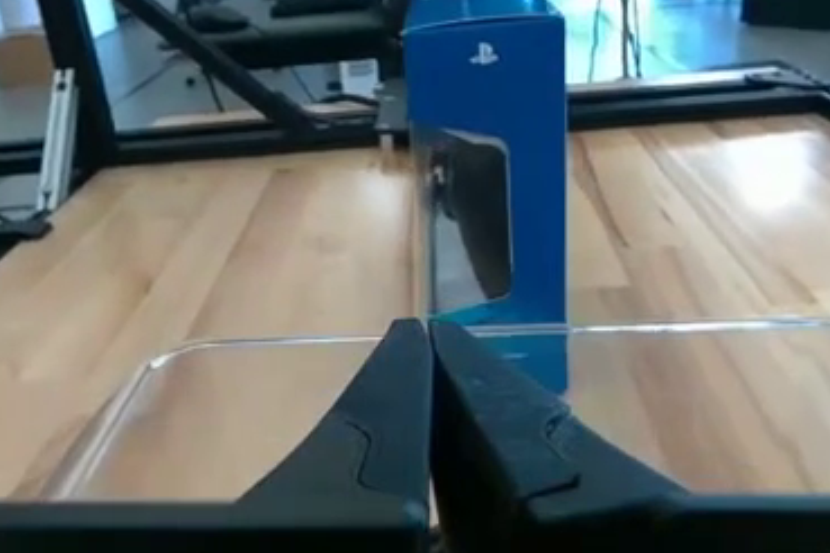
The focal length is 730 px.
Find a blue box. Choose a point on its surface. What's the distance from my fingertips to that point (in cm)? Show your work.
Where the fingertips would meet: pixel (435, 346), depth ≈ 10.9 cm
Blue box: pixel (484, 37), depth ≈ 29.1 cm
Forward = object depth - fingertip depth = 29.1 - 10.9 = 18.2 cm
Right of the fingertips ≈ 3.7 cm
Down from the fingertips ≈ -9.2 cm
Distance = sqrt(forward^2 + right^2 + down^2) = sqrt(18.2^2 + 3.7^2 + (-9.2)^2) = 20.7 cm
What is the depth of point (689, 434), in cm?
32.6
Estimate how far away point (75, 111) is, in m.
0.736
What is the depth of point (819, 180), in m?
0.563
